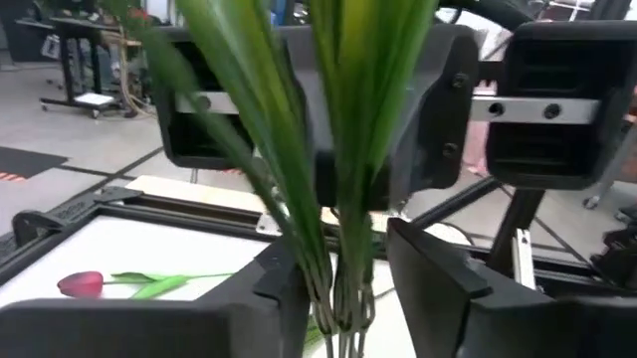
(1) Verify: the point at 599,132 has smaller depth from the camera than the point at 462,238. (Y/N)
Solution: Y.
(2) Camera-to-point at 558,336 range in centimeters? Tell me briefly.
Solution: About 3.9 centimeters from the camera.
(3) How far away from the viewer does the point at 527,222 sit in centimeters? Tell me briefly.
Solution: 55.2 centimeters or so.
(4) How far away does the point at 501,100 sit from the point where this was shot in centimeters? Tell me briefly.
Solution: 12.8 centimeters, roughly.
